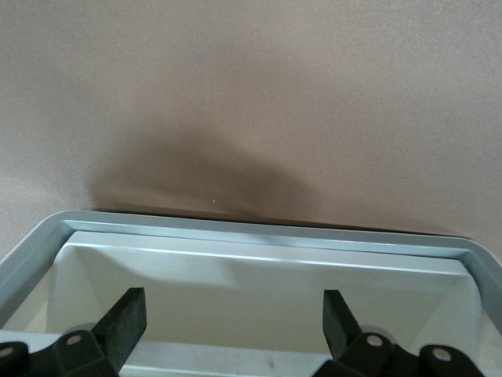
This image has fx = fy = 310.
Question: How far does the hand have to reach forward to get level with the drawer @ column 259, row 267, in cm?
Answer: Approx. 2.3 centimeters

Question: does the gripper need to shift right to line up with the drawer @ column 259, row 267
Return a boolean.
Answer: True

